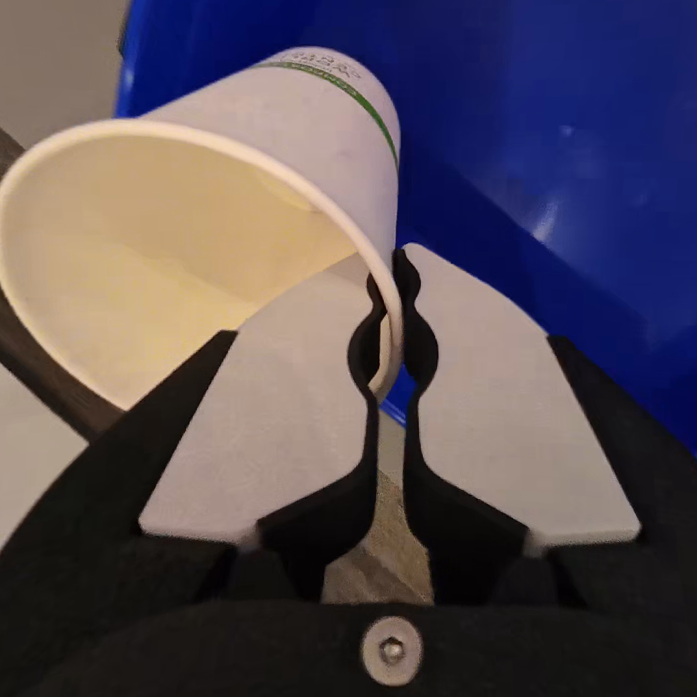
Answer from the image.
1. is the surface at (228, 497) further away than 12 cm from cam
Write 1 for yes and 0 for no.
0
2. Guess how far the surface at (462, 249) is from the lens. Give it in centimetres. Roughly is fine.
28 cm
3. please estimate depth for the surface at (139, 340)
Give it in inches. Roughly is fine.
6 in
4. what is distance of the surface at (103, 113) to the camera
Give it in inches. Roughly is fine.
14 in
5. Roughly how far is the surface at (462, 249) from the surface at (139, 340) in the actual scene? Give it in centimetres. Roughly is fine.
18 cm
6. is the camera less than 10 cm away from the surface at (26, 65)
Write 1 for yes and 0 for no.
0
